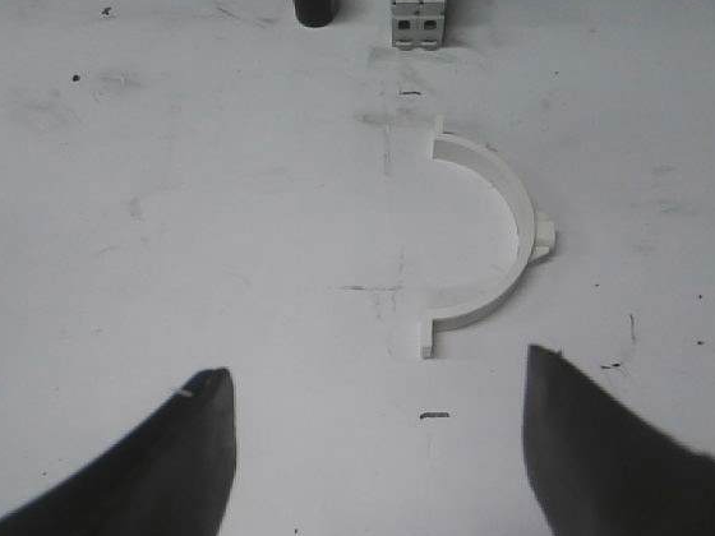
The spot at pixel x=668, y=238 sits 36.8cm from the camera.
The spot at pixel x=424, y=183 lies at roughly 39.4cm from the camera.
Relative to the spot at pixel x=46, y=387, the spot at pixel x=490, y=138 is further back by 5.4cm.
